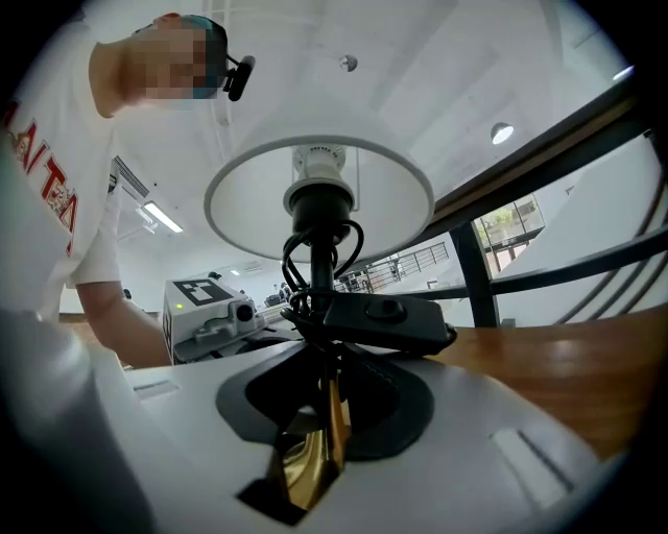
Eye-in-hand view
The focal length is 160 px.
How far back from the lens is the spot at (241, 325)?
150 mm.

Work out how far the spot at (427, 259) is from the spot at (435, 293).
6267 mm.

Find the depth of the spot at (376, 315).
83 mm.

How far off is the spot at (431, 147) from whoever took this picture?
3098 mm.

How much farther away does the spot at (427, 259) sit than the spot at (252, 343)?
5518 mm.

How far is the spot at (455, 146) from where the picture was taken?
2951 mm.

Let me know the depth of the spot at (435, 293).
418 mm.

